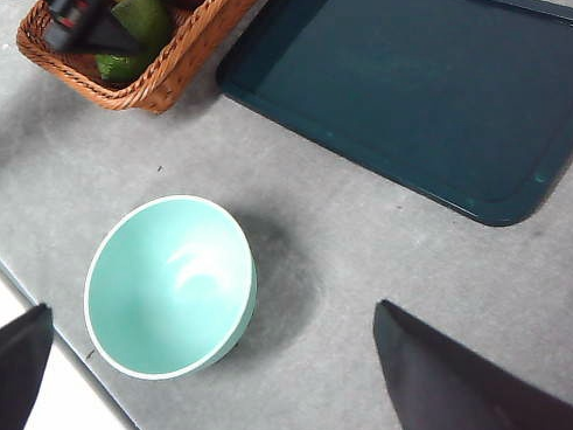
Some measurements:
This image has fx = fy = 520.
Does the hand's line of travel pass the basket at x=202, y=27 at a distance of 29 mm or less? no
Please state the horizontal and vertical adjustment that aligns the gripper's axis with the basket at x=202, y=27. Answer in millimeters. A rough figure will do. The sideways and vertical offset from the gripper's axis to the basket at x=202, y=27 is 9 mm left and 43 mm up.
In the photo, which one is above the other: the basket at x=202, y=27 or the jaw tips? The basket at x=202, y=27 appears above the jaw tips in the photo.
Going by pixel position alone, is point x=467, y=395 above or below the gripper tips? In the camera image, point x=467, y=395 is below the gripper tips.
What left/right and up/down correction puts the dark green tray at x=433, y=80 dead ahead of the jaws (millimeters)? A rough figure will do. 158 mm right and 10 mm up in the end effector's frame.
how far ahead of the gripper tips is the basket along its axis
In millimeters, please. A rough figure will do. About 332 mm, forward only.
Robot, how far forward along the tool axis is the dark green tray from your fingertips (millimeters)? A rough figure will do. Around 280 mm forward.
